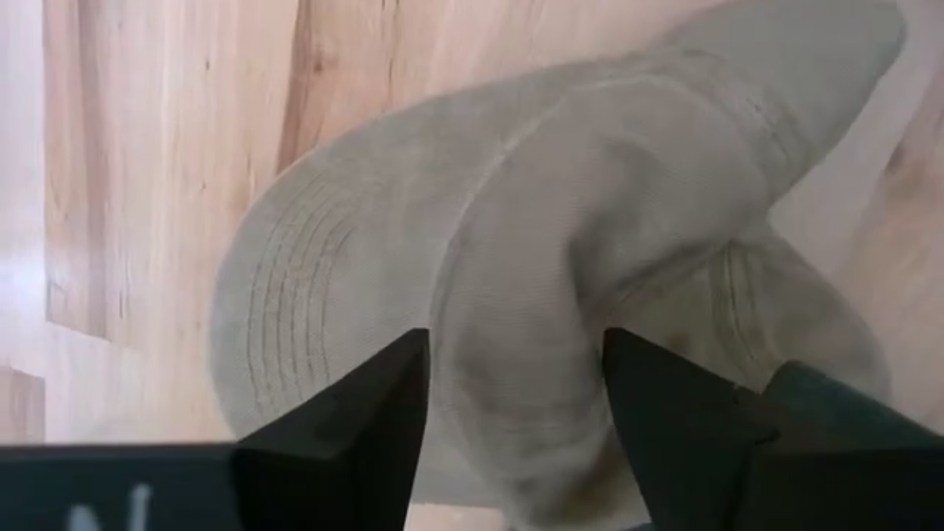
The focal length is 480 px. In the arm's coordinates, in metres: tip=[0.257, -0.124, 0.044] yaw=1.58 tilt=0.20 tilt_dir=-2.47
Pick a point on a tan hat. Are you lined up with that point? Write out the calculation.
Tan hat: at (559, 192)
Where the gripper would land: (520, 353)
Gap right in the image ≈ 0.008 m
Gap up in the image ≈ 0.036 m
Image right, in the arm's axes = (cos(yaw), sin(yaw)) = (cos(1.58), sin(1.58)) = (-0.009, 1.000)
Image up, in the arm's axes = (-sin(yaw), cos(yaw)) = (-1.000, -0.009)
Move = gap right · image right + gap up · image up = 0.008 · (-0.009, 1.000) + 0.036 · (-1.000, -0.009) = (-0.036, 0.008) m
New position = tip + move = (0.257, -0.124) + (-0.036, 0.008) = (0.221, -0.116) m
Length of the move = √((-0.036)² + 0.008²) = 0.037 m
Lined up (within 0.02 m)? 0.037 ≥ 0.02, so no
